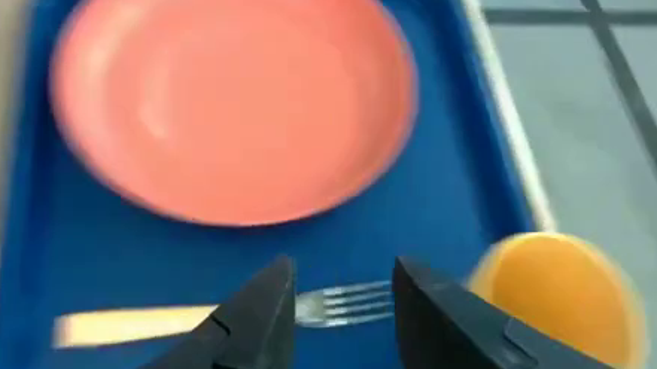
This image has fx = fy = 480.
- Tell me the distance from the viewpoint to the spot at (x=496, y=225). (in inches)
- Somewhere near 14.0 inches.
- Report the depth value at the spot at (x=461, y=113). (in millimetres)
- About 400 millimetres from the camera.
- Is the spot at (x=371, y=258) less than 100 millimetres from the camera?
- no
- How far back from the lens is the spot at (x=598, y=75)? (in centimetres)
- About 158.3 centimetres.
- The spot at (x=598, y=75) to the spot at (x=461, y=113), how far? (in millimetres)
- ~1432 millimetres
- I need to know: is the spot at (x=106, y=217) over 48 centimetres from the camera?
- no
